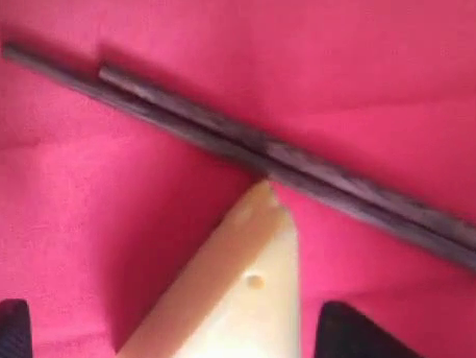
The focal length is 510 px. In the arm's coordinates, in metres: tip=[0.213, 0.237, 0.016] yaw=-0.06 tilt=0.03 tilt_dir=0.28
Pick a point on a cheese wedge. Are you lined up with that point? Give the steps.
Cheese wedge: pixel (226, 352)
Spot straight below the gripper: (178, 338)
Offset right in the image ≈ 0.011 m
Offset up in the image ≈ -0.001 m
Image right, in the arm's axes = (cos(yaw), sin(yaw)) = (cos(-0.06), sin(-0.06)) = (0.998, -0.060)
Image up, in the arm's axes = (-sin(yaw), cos(yaw)) = (0.060, 0.998)
Move = offset right × image right + offset up × image up = 0.011 × (0.998, -0.060) + (-0.001) × (0.060, 0.998) = (0.011, -0.002) m
Goal = tip + move = (0.213, 0.237) + (0.011, -0.002) = (0.224, 0.235) m
Length of the move = √(0.011² + (-0.002)²) = 0.011 m
Lined up (within 0.02 m)? 0.011 < 0.02, so yes
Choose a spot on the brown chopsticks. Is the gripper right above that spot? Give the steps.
Brown chopsticks: pixel (257, 151)
Spot straight below the gripper: (178, 338)
Offset right in the image ≈ 0.022 m
Offset up in the image ≈ 0.036 m
Image right, in the arm's axes = (cos(yaw), sin(yaw)) = (cos(-0.06), sin(-0.06)) = (0.998, -0.060)
Image up, in the arm's axes = (-sin(yaw), cos(yaw)) = (0.060, 0.998)
Move = offset right × image right + offset up × image up = 0.022 × (0.998, -0.060) + 0.036 × (0.060, 0.998) = (0.024, 0.035) m
Goal = tip + move = (0.213, 0.237) + (0.024, 0.035) = (0.237, 0.272) m
Length of the move = √(0.024² + 0.035²) = 0.042 m
Lined up (within 0.02 m)? 0.042 ≥ 0.02, so no
